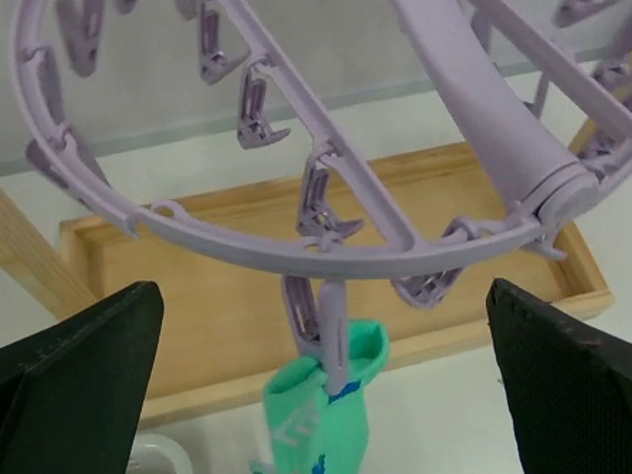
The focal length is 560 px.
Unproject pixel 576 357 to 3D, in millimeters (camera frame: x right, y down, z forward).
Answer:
(45, 21, 96)

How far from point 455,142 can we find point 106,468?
0.63 metres

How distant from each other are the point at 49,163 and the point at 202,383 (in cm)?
40.5

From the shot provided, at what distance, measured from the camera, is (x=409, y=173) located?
2.268 ft

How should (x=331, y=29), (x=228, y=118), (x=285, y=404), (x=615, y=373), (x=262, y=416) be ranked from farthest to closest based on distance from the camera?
(x=228, y=118), (x=331, y=29), (x=262, y=416), (x=285, y=404), (x=615, y=373)

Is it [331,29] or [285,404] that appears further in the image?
[331,29]

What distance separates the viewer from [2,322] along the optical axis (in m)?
0.62

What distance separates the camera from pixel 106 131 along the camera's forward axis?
0.74 meters

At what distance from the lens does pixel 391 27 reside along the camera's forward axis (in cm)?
70.2

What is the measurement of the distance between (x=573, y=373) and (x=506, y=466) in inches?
20.72

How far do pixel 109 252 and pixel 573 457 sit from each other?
2.079ft

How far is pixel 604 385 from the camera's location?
8.6 centimetres

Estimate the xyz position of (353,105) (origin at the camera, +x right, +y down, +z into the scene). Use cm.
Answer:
(5.2, -18.5, 77.9)

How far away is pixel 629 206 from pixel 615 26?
29.5cm

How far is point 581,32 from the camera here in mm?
804

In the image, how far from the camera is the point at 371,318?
0.63 m

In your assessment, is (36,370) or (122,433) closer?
(36,370)

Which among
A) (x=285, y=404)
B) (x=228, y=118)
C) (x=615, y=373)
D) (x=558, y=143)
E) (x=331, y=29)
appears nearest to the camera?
(x=615, y=373)

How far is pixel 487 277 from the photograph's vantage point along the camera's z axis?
64.8 cm

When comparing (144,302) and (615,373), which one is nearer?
(615,373)

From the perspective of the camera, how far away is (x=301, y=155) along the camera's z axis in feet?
2.42

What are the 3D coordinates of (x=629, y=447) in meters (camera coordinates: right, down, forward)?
(0.044, 0.030, 0.079)

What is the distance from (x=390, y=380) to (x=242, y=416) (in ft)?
0.52
